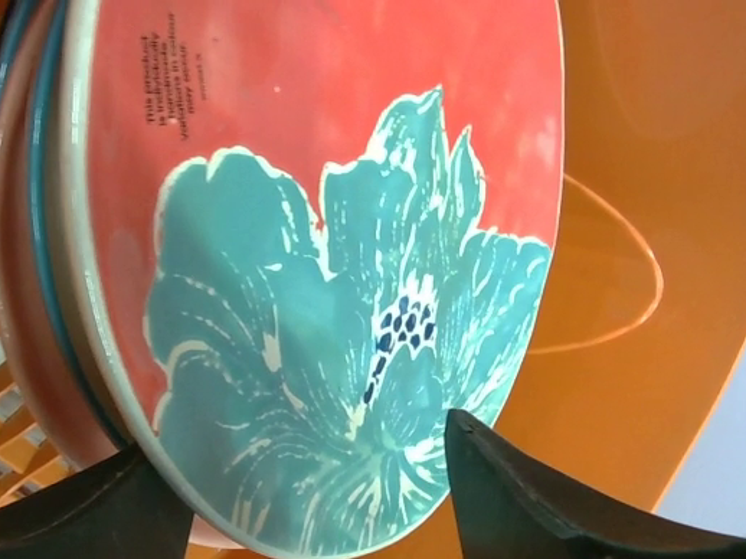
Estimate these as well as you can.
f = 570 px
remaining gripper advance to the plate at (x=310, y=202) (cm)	4.2
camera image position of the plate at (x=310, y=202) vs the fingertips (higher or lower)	higher
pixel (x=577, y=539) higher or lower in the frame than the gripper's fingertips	lower
